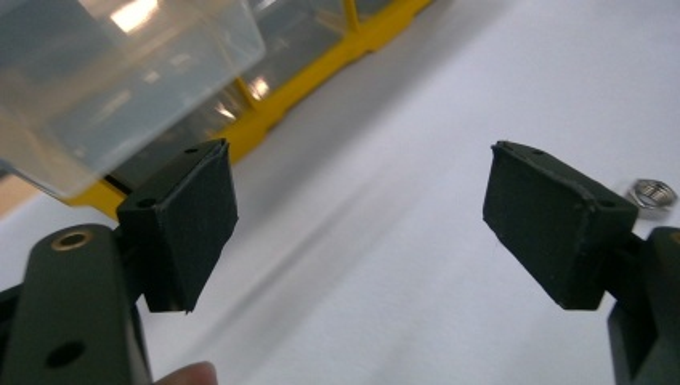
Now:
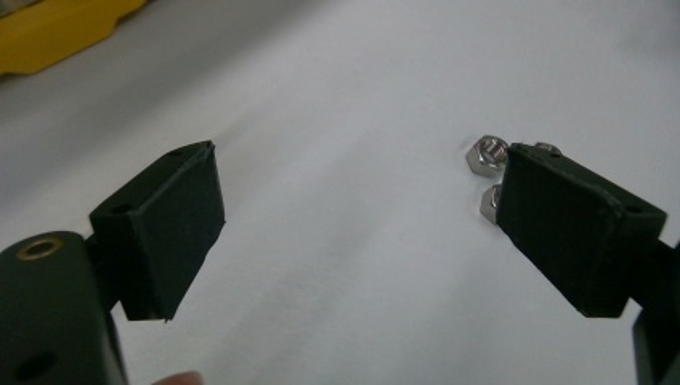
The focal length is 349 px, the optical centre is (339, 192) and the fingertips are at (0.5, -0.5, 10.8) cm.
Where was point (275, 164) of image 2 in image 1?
[386, 223]
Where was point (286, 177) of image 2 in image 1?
[396, 233]
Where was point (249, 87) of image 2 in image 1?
[361, 164]
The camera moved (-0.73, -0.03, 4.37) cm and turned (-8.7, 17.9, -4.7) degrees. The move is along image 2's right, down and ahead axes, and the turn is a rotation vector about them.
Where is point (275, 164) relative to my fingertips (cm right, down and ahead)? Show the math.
In image 1: (386, 223)
Lens distortion: small
With the camera's turn undone = (386, 223) rotated by (8.7, -17.9, 4.7) degrees = (275, 169)
Shift in y = 169 - 164 = 5 px, too small to triangulate
Depth by eye ≈ 19.0 cm
Right of the camera = (x - centre x) · depth / focal length = (275 - 339) · 19.0 / 349 = -3.5 cm
Down from the camera = (y - centre y) · depth / focal length = (164 - 192) · 19.0 / 349 = -1.5 cm
From the fingertips = (right, down, depth) - fingertips = (-3.5, -1.5, 19.0) - (0.5, -0.5, 10.8) = (-4.0, -1.0, 8.2) cm
Between the fingers? no
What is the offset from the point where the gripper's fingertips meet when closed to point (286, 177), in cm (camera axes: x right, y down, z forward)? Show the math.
In image 1: (396, 233)
Lens distortion: small
With the camera's turn undone = (396, 233) rotated by (8.7, -17.9, 4.7) degrees = (285, 179)
Shift in y = 179 - 177 = 2 px, too small to triangulate
Depth by eye ≈ 18.7 cm
Right of the camera = (x - centre x) · depth / focal length = (286 - 339) · 18.7 / 349 = -2.8 cm
Down from the camera = (y - centre y) · depth / focal length = (177 - 192) · 18.7 / 349 = -0.8 cm
From the fingertips = (right, down, depth) - fingertips = (-2.8, -0.8, 18.7) - (0.5, -0.5, 10.8) = (-3.3, -0.3, 7.9) cm
Between the fingers? no
